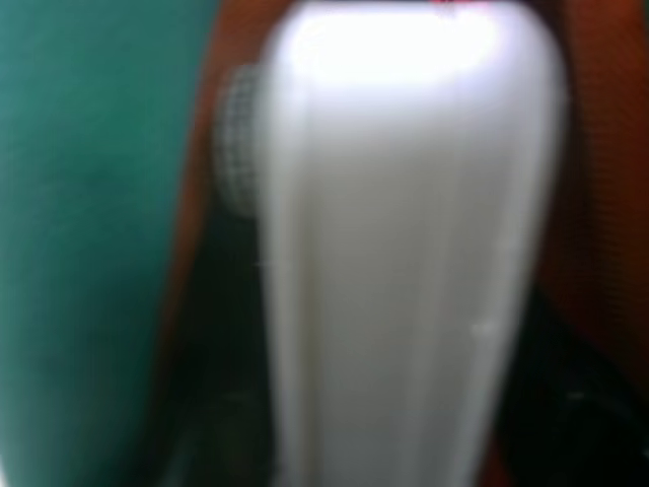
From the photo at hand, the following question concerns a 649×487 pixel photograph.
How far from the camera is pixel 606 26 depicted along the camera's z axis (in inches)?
2.19

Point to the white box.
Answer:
(405, 203)

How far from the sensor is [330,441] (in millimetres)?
58

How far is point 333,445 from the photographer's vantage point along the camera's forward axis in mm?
58

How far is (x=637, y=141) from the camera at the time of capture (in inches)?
2.18

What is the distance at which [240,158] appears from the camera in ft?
0.196

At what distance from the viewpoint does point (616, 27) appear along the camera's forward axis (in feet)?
0.180
